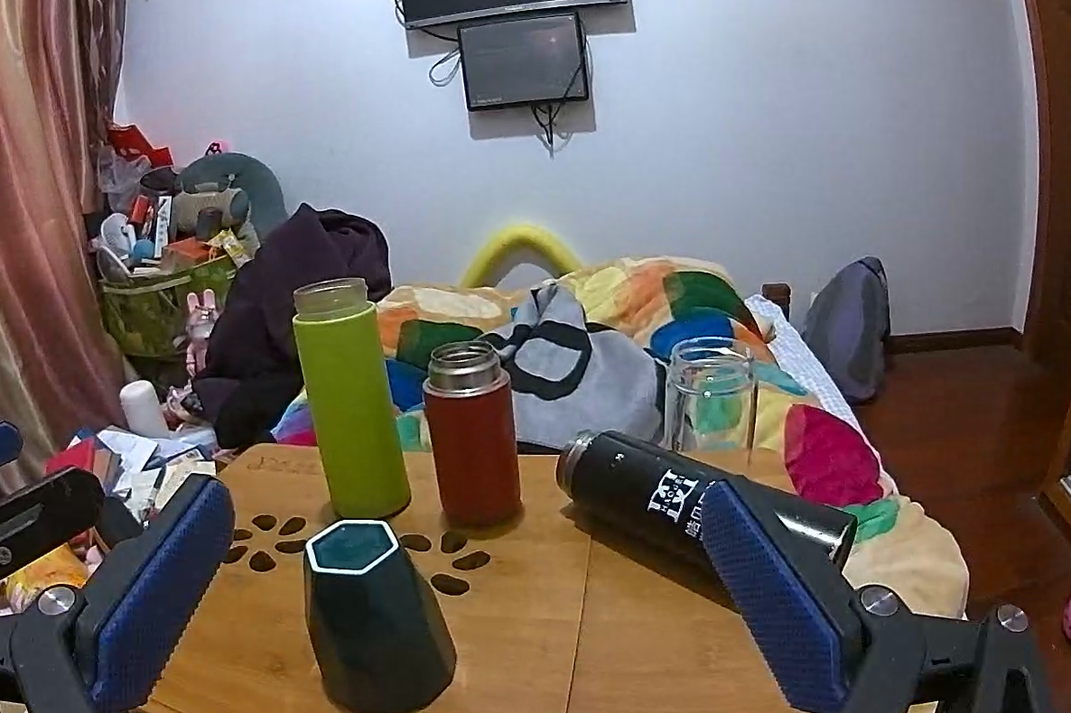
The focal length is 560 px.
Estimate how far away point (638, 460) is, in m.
0.342
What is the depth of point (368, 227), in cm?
127.5
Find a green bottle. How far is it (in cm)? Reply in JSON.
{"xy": [337, 331], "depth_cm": 37.5}
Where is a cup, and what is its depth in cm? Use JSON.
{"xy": [712, 372], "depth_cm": 34.7}
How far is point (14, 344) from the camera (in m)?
1.456
